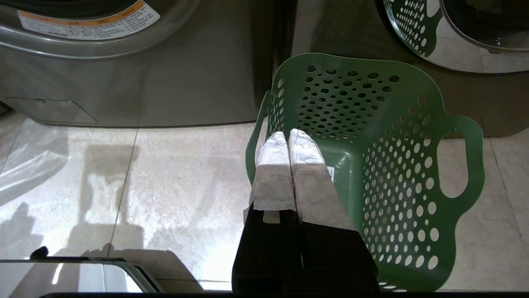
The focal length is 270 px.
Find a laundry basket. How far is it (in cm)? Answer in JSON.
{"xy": [396, 165], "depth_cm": 54.0}
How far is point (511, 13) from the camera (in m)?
0.374
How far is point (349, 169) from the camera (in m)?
0.708
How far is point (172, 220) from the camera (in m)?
0.654
